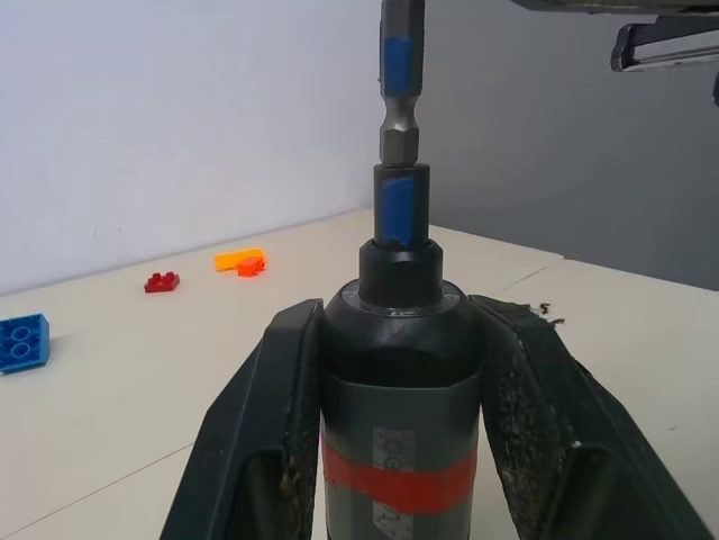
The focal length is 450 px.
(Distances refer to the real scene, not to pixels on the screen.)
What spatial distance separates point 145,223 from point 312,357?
0.602 metres

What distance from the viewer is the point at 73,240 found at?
55.5 cm

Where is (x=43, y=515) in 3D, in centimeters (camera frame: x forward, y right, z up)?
(22.6, -16.1, -12.4)

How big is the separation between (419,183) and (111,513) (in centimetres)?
24.2

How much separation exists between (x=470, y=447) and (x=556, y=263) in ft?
1.651

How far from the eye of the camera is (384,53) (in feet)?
0.244

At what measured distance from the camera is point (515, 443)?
0.235 feet

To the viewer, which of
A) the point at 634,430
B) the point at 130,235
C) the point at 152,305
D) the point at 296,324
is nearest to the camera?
the point at 634,430

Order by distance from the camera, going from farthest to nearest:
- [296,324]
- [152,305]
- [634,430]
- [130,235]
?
1. [130,235]
2. [152,305]
3. [296,324]
4. [634,430]

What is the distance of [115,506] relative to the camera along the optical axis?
0.227 metres

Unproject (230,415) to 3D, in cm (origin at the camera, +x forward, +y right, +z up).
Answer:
(6.4, -1.8, -2.1)

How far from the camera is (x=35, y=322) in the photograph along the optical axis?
380mm

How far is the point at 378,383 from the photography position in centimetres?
7.9

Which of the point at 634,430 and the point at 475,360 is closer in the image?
the point at 634,430

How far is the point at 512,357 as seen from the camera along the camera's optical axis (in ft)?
0.241

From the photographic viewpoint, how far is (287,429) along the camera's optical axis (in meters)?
0.061

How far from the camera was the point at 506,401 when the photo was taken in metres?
0.075

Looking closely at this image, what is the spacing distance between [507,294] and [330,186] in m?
0.422

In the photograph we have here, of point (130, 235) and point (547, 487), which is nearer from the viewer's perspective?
point (547, 487)

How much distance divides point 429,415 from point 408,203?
0.126 ft

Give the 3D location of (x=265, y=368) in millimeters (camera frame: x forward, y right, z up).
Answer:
(70, -15, -15)

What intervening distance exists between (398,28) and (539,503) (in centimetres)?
7.7

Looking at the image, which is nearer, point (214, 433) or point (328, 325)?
point (214, 433)
